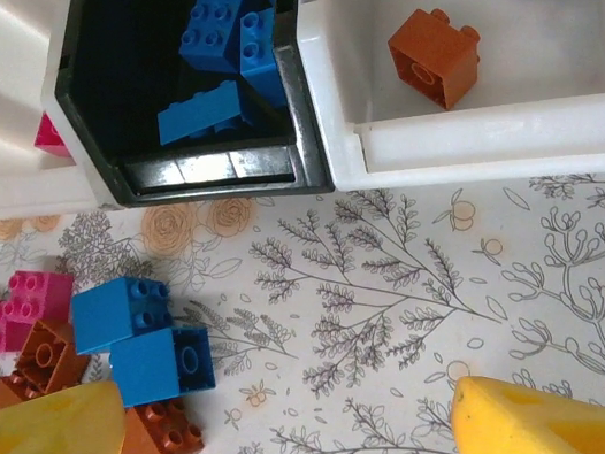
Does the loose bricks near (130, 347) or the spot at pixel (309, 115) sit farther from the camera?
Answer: The loose bricks near (130, 347).
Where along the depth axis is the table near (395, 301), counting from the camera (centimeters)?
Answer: Roughly 21 cm.
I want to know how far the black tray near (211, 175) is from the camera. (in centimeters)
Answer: Roughly 21 cm.
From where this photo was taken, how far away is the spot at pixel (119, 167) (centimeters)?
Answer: Roughly 22 cm.
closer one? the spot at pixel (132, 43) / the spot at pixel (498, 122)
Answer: The spot at pixel (498, 122).
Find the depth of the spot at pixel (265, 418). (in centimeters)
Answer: Roughly 22 cm.
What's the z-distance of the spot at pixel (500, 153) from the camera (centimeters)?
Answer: Roughly 17 cm.
